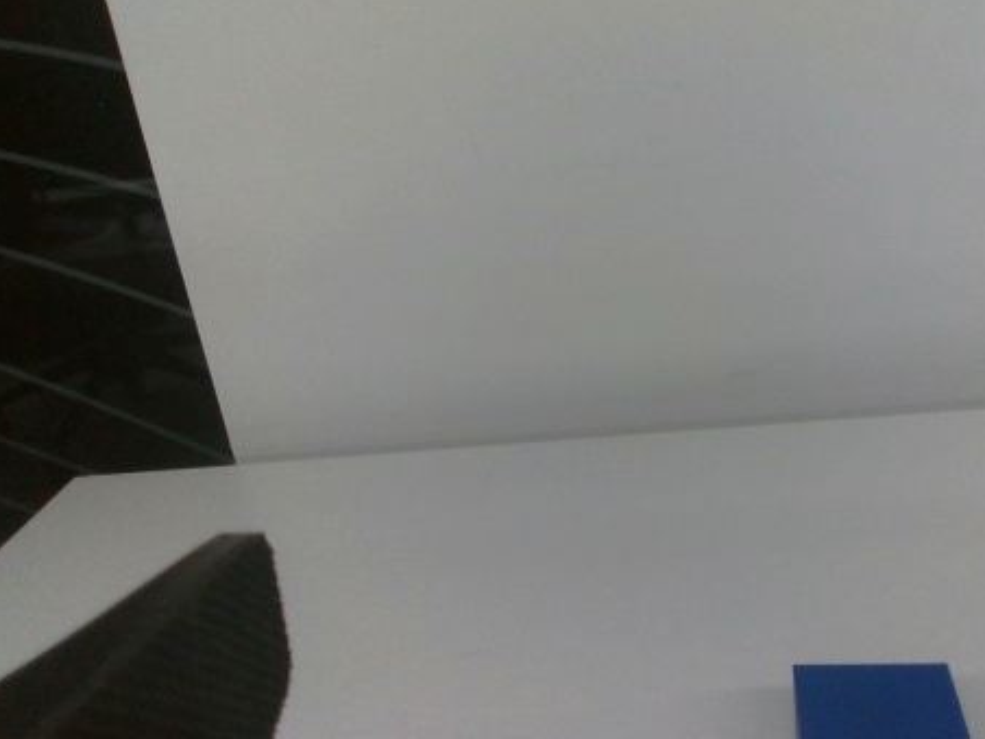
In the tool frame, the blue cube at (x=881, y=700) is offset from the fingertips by 8.1 centimeters to the right, 15.4 centimeters down and 15.4 centimeters forward.
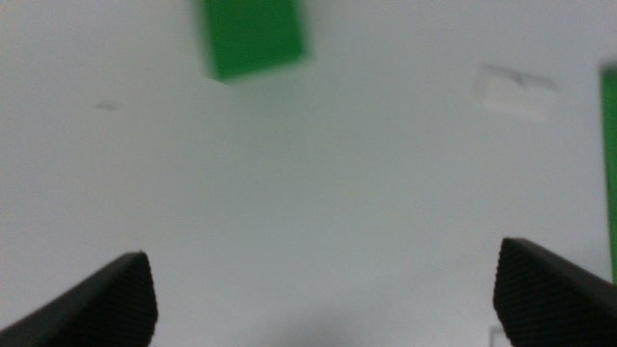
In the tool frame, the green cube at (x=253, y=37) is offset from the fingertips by 3.4 centimeters to the left, 6.1 centimeters up and 12.4 centimeters forward.
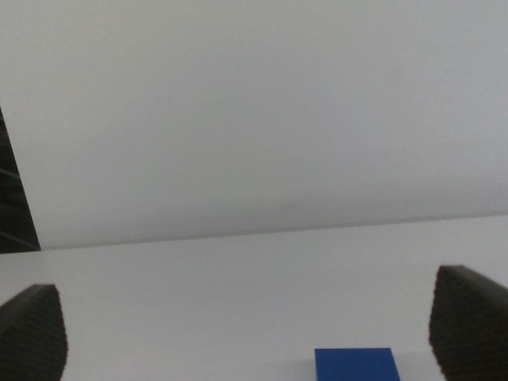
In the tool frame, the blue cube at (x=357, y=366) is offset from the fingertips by 8.1 centimeters to the right, 15.4 centimeters down and 15.4 centimeters forward.
